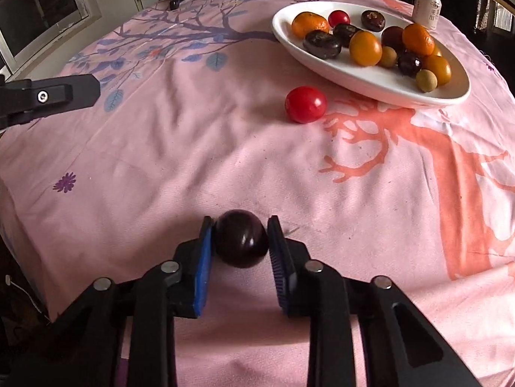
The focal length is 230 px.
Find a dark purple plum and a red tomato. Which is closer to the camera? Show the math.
Dark purple plum: at (241, 239), depth ≈ 10.5 cm
Red tomato: at (305, 105), depth ≈ 15.9 cm
Compare the depths: 10.5 < 15.9
Closer: dark purple plum
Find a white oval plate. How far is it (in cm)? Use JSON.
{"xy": [370, 83], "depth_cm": 14.8}
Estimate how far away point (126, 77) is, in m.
0.256
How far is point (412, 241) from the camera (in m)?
0.109
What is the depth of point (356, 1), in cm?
39.9
